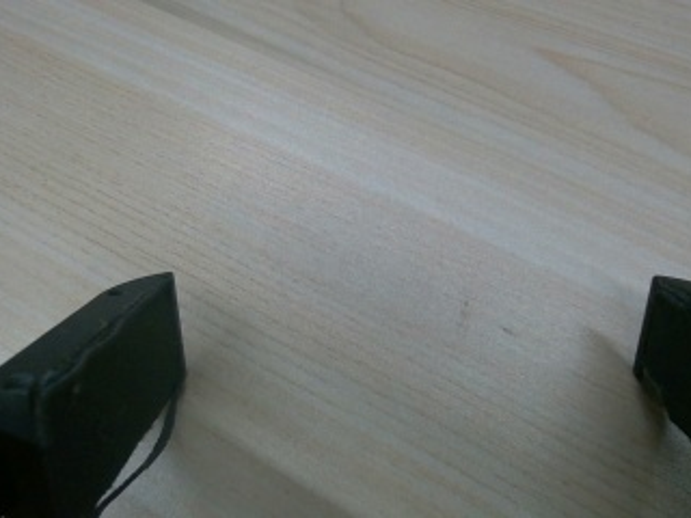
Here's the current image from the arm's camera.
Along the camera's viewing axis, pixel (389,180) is 12 centimeters out.
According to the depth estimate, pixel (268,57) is 14 centimeters from the camera.
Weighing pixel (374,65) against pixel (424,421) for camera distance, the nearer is pixel (424,421).
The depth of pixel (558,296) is 10 centimeters.
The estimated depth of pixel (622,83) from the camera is 13 centimeters.
